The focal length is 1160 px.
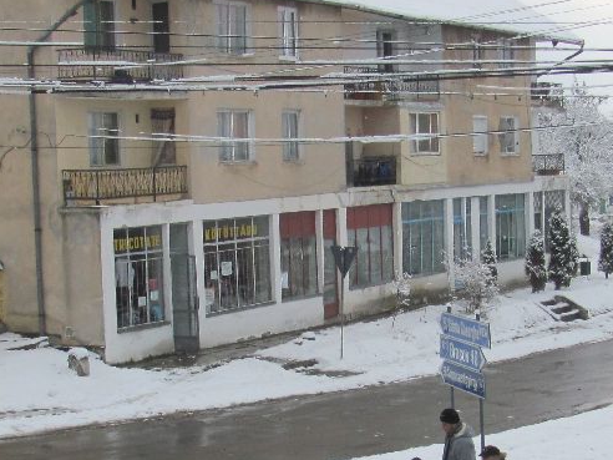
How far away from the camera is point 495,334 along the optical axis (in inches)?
1347

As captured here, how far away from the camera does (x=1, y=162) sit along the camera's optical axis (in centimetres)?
2810

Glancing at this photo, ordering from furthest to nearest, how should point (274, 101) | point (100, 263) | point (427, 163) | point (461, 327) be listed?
1. point (427, 163)
2. point (274, 101)
3. point (100, 263)
4. point (461, 327)

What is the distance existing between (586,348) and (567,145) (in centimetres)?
3475

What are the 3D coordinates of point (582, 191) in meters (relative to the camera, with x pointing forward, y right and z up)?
(62.22, 14.77, 2.06)

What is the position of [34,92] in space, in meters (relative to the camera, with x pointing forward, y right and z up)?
(27.07, -6.29, 3.16)

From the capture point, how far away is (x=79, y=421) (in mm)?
22054

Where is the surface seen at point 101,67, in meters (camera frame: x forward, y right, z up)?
(27.76, -4.85, 3.83)

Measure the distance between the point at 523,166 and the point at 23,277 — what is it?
22769 millimetres

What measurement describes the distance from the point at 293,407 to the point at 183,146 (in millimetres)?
8723

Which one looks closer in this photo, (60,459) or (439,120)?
(60,459)

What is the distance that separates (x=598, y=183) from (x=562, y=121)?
13.0 ft

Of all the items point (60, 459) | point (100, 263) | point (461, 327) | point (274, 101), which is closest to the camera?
point (461, 327)

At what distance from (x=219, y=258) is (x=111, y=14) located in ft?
22.3

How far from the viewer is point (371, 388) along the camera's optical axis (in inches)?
1040

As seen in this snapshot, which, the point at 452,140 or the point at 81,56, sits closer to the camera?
the point at 81,56

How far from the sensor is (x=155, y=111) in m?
30.5

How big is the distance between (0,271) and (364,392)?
30.4 ft

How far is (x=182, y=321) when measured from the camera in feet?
96.1

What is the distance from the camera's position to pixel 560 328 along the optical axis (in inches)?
1417

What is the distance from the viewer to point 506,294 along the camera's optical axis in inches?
1605

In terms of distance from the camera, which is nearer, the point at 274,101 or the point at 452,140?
the point at 274,101

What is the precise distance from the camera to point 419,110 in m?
38.2
